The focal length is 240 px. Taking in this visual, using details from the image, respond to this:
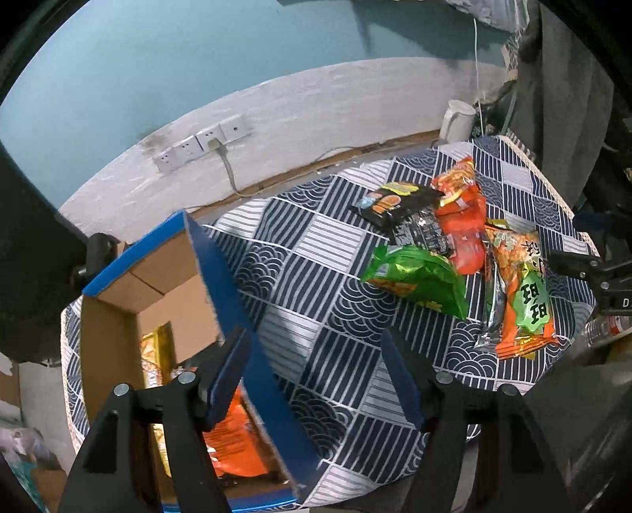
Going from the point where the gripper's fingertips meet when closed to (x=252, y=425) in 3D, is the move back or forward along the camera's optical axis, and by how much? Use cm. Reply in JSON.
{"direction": "forward", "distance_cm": 5.7}

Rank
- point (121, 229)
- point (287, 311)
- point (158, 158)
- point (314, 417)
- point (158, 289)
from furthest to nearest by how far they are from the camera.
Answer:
point (121, 229), point (158, 158), point (158, 289), point (287, 311), point (314, 417)

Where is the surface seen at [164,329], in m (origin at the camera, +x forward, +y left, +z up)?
(0.295, 0.218, -0.092)

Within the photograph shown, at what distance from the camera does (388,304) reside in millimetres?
280

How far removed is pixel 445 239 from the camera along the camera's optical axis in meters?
0.277

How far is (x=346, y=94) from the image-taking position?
0.681 m

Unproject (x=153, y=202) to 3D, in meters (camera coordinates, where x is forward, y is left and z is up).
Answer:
(0.765, 0.623, 0.246)

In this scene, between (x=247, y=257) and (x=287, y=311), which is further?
(x=247, y=257)

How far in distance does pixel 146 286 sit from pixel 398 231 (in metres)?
0.372

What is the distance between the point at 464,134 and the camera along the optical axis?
2.454ft

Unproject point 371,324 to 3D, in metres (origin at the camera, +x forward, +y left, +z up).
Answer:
(0.267, -0.066, -0.068)

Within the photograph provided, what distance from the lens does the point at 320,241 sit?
0.323 metres

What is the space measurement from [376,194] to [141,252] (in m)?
0.326

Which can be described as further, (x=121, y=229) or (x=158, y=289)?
(x=121, y=229)

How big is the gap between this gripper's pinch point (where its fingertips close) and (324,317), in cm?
14.2

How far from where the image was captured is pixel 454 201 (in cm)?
28.3

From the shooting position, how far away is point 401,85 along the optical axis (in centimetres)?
68.1

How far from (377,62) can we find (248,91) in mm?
446

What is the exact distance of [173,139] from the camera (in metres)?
0.608

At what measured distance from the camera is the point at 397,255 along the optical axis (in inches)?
9.97

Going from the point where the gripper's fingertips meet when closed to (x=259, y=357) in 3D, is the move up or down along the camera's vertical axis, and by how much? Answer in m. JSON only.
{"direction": "down", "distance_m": 0.062}

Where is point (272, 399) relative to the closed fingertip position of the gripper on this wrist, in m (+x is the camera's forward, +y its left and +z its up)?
(0.062, 0.037, -0.085)

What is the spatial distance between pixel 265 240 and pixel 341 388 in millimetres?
213

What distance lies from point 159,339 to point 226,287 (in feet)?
0.449

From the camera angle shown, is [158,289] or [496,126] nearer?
[158,289]

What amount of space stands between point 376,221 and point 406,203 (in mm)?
46

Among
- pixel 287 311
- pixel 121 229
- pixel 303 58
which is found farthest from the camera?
pixel 121 229
